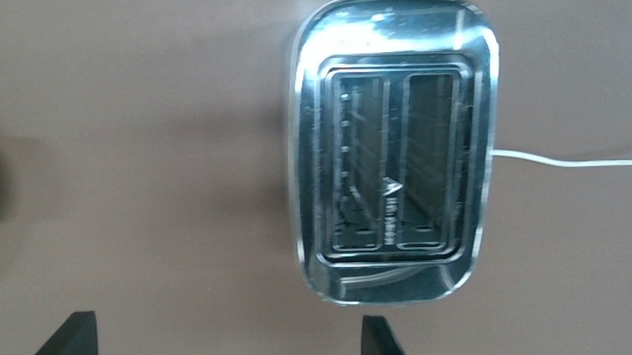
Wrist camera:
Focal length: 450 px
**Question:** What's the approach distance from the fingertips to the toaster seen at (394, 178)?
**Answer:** 0.191 m or so.

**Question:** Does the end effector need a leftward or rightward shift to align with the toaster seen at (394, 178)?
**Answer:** That's right.

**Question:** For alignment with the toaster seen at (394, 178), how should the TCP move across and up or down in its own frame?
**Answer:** Move 0.115 m to the right and 0.025 m up.

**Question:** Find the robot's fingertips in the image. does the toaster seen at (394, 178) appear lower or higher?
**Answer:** The toaster seen at (394, 178) is higher in the image.

